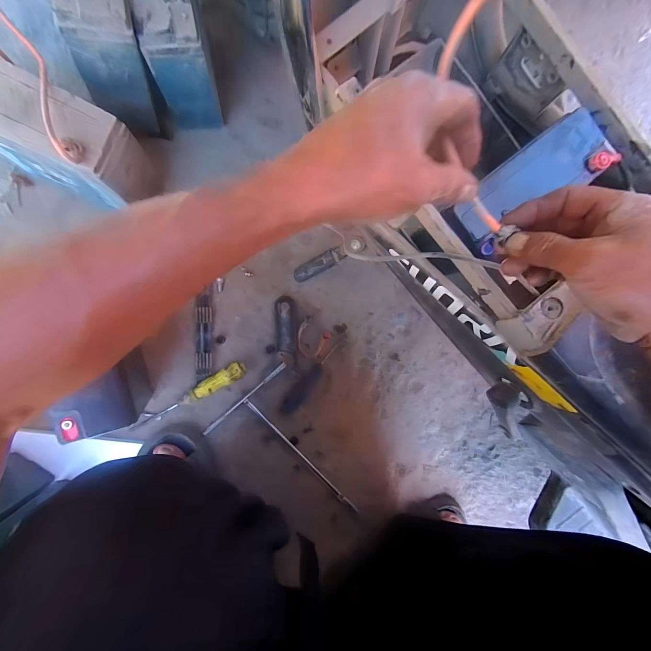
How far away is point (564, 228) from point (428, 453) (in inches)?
18.36

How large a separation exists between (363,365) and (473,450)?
0.288 m

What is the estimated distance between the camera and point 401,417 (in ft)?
1.870

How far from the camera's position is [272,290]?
53.0 cm

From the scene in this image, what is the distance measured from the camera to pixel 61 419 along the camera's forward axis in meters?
0.317

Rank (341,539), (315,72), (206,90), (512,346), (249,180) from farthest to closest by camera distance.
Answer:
(341,539) > (206,90) > (512,346) > (315,72) > (249,180)

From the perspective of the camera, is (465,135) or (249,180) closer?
(249,180)

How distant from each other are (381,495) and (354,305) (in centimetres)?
35.6

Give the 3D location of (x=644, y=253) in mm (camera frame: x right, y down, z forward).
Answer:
(192, -43, 179)

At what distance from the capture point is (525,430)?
42.5 centimetres

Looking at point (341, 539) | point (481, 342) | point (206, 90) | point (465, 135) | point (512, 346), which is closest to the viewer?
point (465, 135)

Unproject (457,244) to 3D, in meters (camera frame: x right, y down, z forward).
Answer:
(0.132, -0.081, 0.297)

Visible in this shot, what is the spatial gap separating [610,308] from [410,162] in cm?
15.9

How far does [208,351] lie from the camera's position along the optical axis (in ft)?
1.662

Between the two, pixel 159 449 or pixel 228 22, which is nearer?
pixel 159 449

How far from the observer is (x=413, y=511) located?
0.549 m

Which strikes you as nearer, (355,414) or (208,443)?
(208,443)

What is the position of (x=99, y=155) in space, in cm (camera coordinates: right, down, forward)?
(-26.2, -19.7, 34.4)

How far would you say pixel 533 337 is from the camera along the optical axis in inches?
11.36

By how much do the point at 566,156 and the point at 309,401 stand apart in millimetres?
472

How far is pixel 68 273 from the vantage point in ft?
0.467

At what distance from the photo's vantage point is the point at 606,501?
1.243ft

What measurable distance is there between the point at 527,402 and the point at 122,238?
43.3cm
